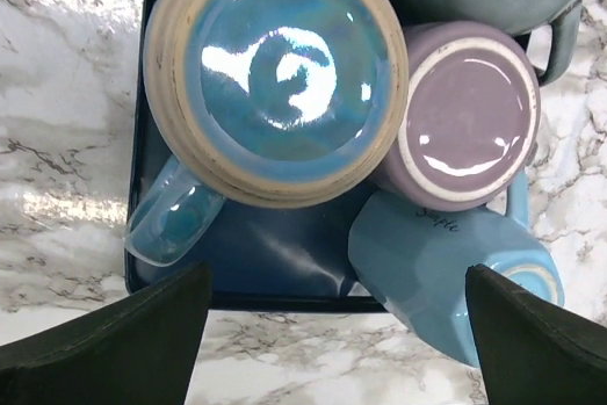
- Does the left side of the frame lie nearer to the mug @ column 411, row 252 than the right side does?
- No.
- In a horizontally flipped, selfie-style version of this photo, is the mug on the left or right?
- Left.
